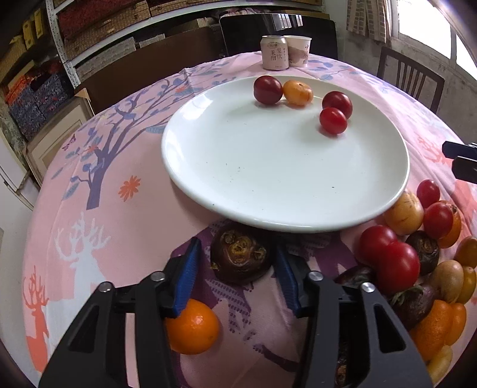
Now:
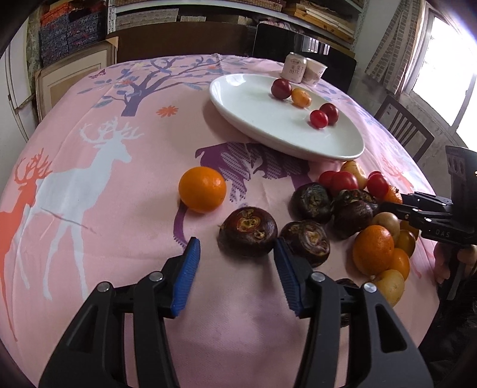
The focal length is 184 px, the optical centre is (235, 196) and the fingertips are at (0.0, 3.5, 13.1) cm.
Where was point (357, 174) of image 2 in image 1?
[410, 211]
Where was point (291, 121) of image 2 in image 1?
[295, 135]
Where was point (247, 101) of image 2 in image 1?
[227, 125]
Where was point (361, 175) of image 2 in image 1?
[415, 209]
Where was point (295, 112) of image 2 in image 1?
[298, 118]
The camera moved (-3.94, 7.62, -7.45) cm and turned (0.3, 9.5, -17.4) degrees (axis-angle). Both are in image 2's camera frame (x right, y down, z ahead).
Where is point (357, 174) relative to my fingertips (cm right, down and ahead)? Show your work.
Match in image 1: (410, 211)
Lens distortion: too large to triangulate
Depth by eye ≈ 18.2 cm
Right of the camera ≈ 14.3 cm
Down from the camera ≈ -2.7 cm
From the fingertips = (right, down, depth) - fingertips = (14.3, -2.7, 18.2) - (0.0, 3.5, 13.1) = (14.3, -6.2, 5.1) cm
Would closing now pinch that exact spot? no
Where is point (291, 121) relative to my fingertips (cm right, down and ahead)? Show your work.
Match in image 1: (295, 135)
Lens distortion: too large to triangulate
Depth by eye ≈ 26.5 cm
Right of the camera ≈ 8.8 cm
Down from the camera ≈ -12.0 cm
From the fingertips = (right, down, depth) - fingertips = (8.8, -12.0, 26.5) - (0.0, 3.5, 13.1) = (8.8, -15.5, 13.4) cm
Would closing now pinch that exact spot? no
